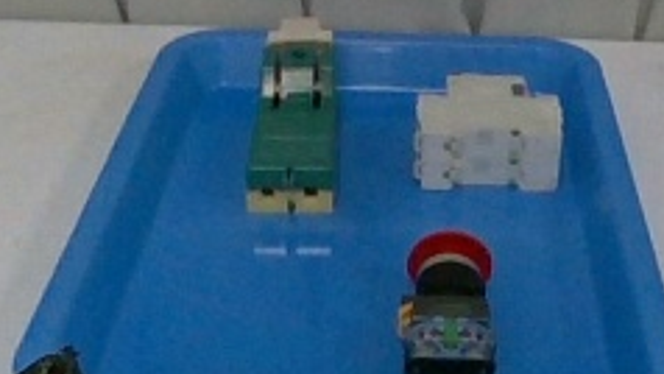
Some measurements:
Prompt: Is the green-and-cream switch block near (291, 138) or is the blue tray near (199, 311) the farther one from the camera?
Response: green-and-cream switch block

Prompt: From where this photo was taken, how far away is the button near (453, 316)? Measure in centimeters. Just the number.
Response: 45.6

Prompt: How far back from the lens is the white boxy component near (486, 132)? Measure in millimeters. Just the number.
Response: 579

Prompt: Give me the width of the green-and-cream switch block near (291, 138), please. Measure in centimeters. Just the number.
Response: 4.2

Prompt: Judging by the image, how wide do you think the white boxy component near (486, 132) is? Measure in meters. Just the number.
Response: 0.075

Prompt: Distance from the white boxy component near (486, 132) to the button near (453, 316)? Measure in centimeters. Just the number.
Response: 14.5

